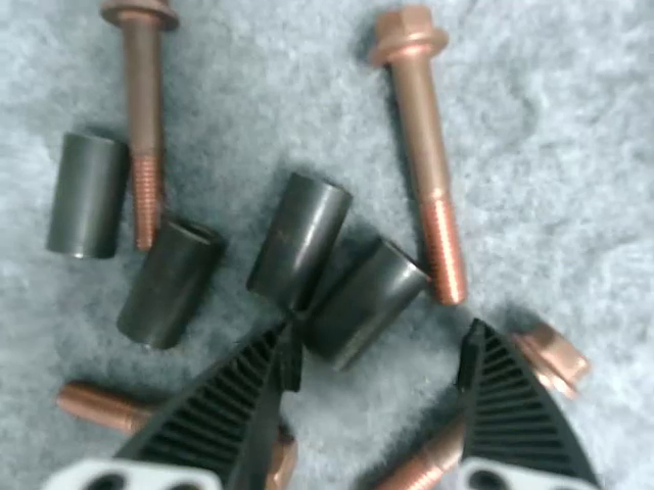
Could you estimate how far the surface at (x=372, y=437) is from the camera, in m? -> 0.125 m
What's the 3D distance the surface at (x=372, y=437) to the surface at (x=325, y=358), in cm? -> 2.7 cm
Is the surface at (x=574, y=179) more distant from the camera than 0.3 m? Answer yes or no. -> no
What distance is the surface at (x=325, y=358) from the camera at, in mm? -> 118 mm
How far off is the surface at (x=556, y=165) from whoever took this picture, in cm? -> 11.6 cm
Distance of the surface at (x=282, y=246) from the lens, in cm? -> 11.6 cm
